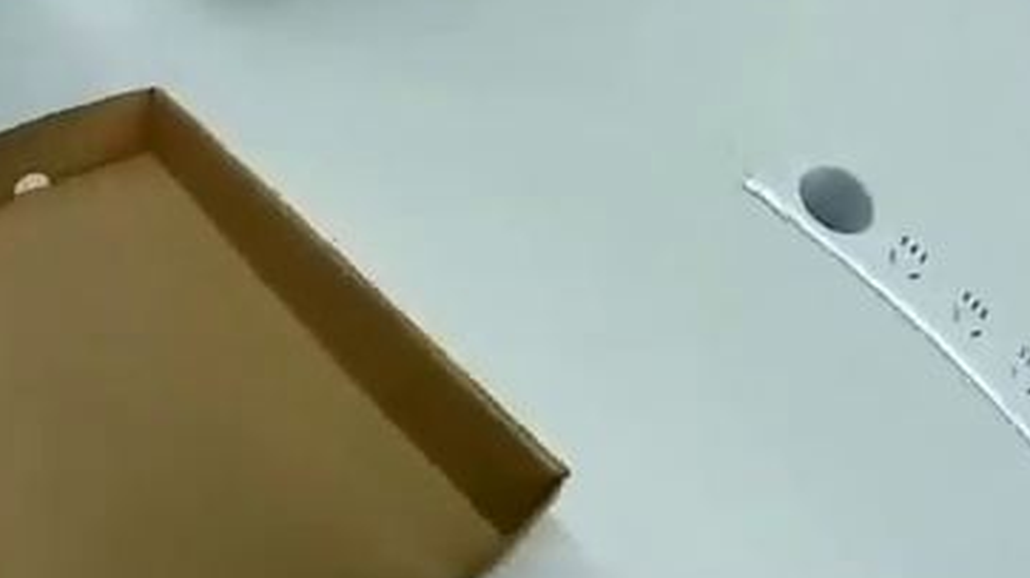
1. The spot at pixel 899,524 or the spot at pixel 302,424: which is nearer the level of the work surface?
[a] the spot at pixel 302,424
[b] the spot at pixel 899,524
b
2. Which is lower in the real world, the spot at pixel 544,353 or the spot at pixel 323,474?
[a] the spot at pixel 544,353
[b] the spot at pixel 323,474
a
